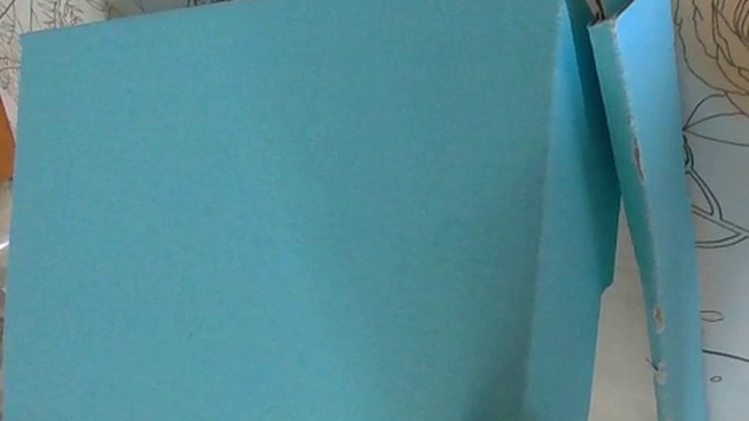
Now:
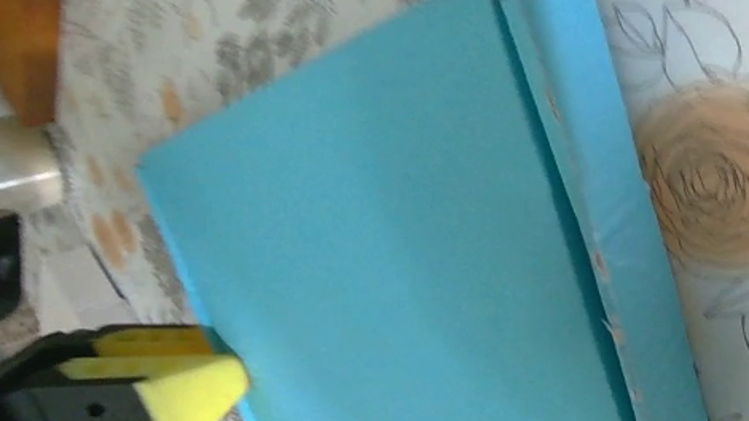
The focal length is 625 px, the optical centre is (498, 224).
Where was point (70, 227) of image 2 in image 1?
hidden
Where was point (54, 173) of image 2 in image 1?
hidden
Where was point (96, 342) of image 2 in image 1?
hidden
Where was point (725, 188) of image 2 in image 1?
out of view
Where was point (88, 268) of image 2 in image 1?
hidden
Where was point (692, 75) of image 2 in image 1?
out of view
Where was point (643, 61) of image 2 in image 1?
out of view
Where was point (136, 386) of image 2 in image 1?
out of view
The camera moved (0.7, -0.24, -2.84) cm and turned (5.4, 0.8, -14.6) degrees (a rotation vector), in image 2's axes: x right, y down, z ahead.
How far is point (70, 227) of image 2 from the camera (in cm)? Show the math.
In image 1: hidden, so can't triangulate
Depth by eye ≈ 44.5 cm
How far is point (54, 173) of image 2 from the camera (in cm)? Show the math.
In image 1: hidden, so can't triangulate
Depth by eye ≈ 40.5 cm
